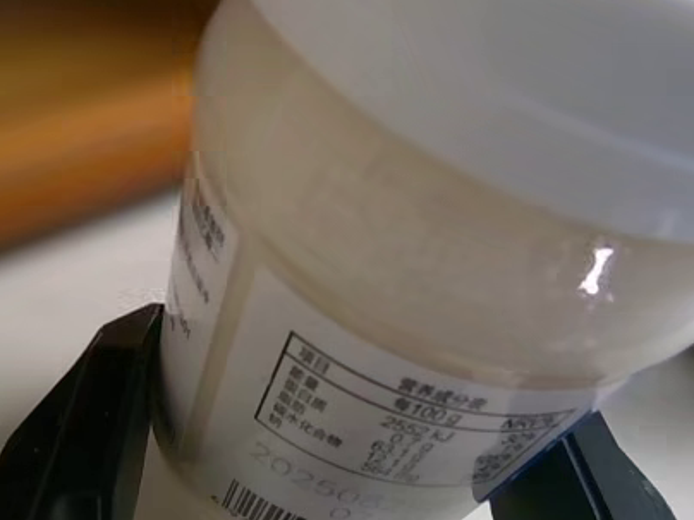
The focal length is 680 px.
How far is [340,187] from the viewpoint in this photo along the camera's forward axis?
0.06 metres

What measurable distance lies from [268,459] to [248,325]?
17 mm

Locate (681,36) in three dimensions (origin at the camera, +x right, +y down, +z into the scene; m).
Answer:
(0.022, -0.015, 0.048)

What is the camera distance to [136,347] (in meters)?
0.08

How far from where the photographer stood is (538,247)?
55mm

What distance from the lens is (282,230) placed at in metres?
0.06

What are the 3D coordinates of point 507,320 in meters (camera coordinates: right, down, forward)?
(0.013, 0.005, 0.057)

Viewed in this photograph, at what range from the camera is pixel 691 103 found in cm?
5.1

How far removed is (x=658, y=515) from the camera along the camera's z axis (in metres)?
0.07

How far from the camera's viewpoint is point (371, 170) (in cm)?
5.5

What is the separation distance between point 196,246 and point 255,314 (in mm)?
10

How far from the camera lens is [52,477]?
6.5 cm

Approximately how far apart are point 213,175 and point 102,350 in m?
0.03

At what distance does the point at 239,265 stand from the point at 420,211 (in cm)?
1.7

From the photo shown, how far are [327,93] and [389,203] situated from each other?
0.01 metres

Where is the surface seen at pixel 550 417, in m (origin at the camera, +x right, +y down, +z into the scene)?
(0.019, 0.015, 0.065)

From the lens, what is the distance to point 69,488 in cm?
6.4
